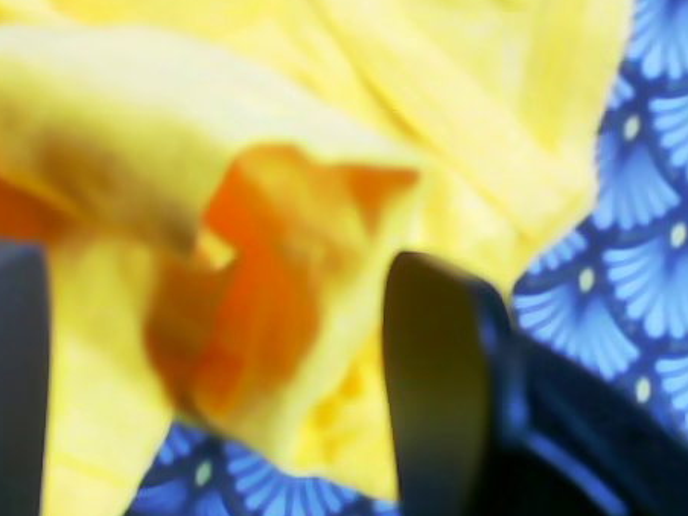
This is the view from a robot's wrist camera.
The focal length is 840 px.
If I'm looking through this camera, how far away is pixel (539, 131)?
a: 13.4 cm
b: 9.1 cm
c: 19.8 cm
c
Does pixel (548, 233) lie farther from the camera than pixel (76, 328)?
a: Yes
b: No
a
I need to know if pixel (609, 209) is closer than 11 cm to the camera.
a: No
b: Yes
a
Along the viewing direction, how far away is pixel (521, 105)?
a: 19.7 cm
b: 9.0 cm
a
